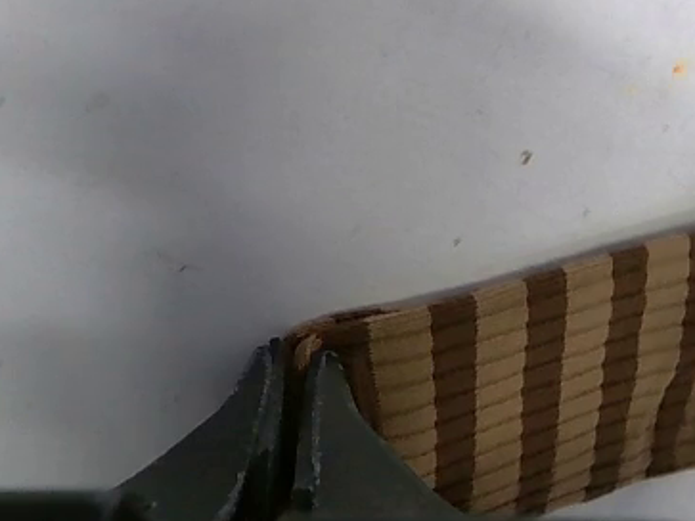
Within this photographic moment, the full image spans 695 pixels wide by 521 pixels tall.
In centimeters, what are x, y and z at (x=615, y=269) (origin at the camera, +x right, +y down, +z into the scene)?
(6.4, 0.2, 18.0)

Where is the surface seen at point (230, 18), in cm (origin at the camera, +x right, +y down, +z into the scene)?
(-1.9, -3.9, 12.2)

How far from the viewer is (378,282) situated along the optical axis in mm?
156

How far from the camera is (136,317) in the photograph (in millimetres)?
135

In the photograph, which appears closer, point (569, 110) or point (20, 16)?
point (20, 16)

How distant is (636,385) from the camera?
0.645 ft

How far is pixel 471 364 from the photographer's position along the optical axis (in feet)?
0.563

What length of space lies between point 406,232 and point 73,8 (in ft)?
0.248

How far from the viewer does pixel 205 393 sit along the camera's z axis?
0.488 feet

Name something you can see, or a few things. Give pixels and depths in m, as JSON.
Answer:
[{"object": "striped fabric", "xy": [584, 368], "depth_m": 0.186}]

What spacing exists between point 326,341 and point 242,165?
41mm

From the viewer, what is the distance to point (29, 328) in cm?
12.7

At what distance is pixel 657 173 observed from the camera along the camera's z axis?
7.09 inches

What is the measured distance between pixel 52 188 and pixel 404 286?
2.91 inches

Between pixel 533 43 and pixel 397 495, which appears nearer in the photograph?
pixel 397 495

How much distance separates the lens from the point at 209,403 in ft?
0.491

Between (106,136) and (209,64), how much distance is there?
2.1 cm

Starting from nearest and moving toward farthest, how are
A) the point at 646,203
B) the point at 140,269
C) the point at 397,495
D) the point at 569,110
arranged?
the point at 397,495
the point at 140,269
the point at 569,110
the point at 646,203
